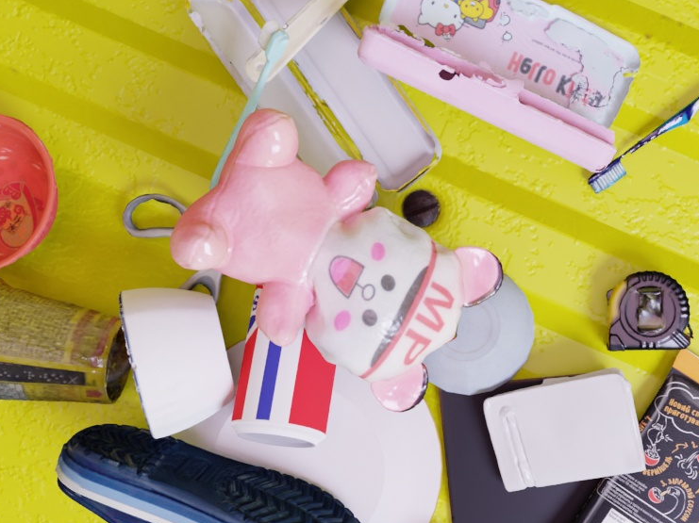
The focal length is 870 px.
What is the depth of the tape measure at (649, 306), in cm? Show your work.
Edge pixels: (609, 311), (689, 311)
Physical span ≈ 6.3 cm
Span in pixels = 689 - 609 = 80 px
Distance from the camera = focal length · physical span / span in pixels = 870 · 6.3 / 80 = 68.5 cm
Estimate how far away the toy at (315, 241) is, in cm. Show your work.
Edge pixels: (218, 180), (452, 340)
Physical span ≈ 19.9 cm
Span in pixels = √((452 - 218)² + (340 - 180)²) = 283 px
Distance from the camera = focal length · physical span / span in pixels = 870 · 19.9 / 283 = 61.2 cm
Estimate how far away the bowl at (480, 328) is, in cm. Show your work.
Edge pixels: (435, 386), (526, 295)
Physical span ≈ 10.0 cm
Span in pixels = √((526 - 435)² + (386 - 295)²) = 129 px
Distance from the camera = focal length · physical span / span in pixels = 870 · 10.0 / 129 = 67.4 cm
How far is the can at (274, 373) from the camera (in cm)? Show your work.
Edge pixels: (260, 290), (236, 433)
Physical span ≈ 11.0 cm
Span in pixels = √((260 - 236)² + (433 - 290)²) = 145 px
Distance from the camera = focal length · physical span / span in pixels = 870 · 11.0 / 145 = 66.0 cm
